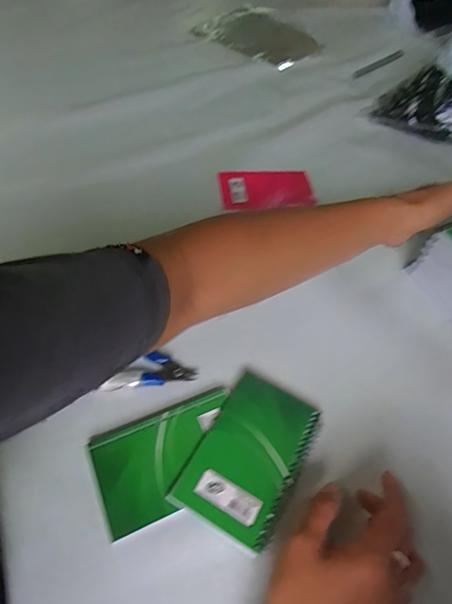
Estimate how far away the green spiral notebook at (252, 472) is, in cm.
34.9
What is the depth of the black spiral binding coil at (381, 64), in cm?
82.6
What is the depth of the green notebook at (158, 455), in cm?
34.7
